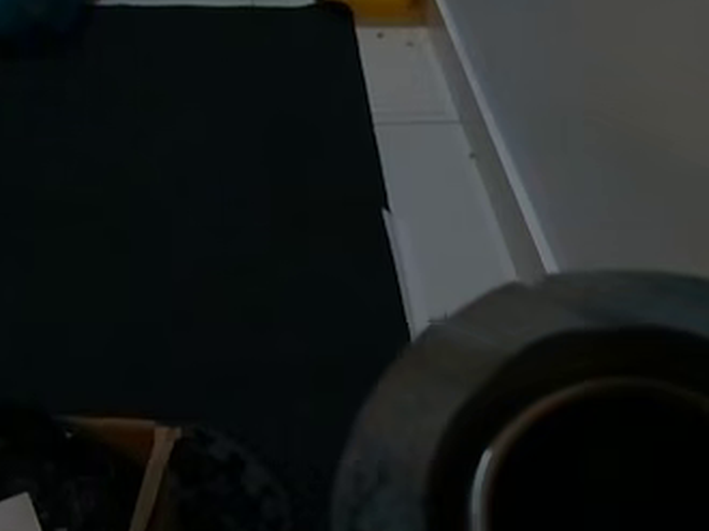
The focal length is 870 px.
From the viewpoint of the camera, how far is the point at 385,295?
115.6cm

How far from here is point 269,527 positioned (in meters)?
0.865

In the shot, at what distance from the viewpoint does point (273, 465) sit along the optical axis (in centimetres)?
94.9

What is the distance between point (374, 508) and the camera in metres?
0.086

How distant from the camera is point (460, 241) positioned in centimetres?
124.9

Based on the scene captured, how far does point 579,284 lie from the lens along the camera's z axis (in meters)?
0.089

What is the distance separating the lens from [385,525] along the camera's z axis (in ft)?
0.275

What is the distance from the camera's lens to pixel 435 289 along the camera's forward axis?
1.170m

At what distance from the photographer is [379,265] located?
1201mm
